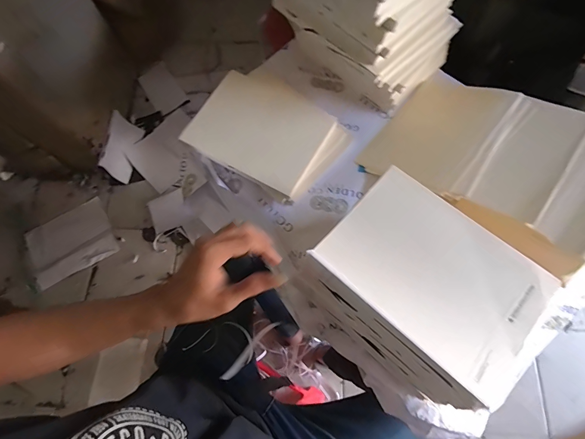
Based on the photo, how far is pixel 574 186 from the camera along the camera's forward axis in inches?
17.75

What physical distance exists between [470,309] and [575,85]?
591 mm

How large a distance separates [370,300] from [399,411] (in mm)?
253

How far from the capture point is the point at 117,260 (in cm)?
124.9

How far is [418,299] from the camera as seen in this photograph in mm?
362

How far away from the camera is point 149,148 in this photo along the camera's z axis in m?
1.42

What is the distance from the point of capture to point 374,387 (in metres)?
0.48

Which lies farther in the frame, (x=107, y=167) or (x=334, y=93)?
(x=107, y=167)

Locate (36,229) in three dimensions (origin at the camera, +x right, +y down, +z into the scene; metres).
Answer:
(-1.009, 0.040, 1.300)

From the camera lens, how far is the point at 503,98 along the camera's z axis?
0.54 metres

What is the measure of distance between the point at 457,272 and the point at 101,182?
4.612 feet

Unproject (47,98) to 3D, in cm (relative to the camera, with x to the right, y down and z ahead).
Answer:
(-75.8, -37.3, 101.9)

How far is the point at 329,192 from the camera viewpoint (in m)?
0.56

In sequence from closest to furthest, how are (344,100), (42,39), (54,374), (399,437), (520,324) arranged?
(520,324) < (399,437) < (344,100) < (42,39) < (54,374)

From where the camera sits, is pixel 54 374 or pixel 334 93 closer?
pixel 334 93

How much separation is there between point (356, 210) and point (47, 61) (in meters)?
1.07

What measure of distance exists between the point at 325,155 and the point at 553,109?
357mm

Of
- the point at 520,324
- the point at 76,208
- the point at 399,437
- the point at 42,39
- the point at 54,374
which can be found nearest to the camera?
the point at 520,324

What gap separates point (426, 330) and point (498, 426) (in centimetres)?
96.4

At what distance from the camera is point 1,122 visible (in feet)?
3.37

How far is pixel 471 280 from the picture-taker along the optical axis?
367 millimetres

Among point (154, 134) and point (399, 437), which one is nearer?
point (399, 437)

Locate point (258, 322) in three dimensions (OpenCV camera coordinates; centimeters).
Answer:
(-11.2, 33.8, 108.1)
